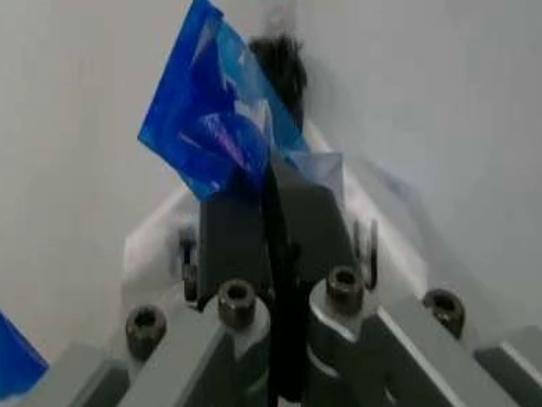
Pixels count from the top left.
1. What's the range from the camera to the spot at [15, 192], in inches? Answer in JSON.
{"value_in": 24.7}
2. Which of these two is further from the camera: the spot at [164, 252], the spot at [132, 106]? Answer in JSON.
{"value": "spot at [132, 106]"}
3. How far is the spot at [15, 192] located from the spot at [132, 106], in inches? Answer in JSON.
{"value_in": 8.7}
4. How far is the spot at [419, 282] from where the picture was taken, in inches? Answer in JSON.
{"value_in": 15.4}
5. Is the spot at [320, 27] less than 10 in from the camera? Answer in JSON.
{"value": false}
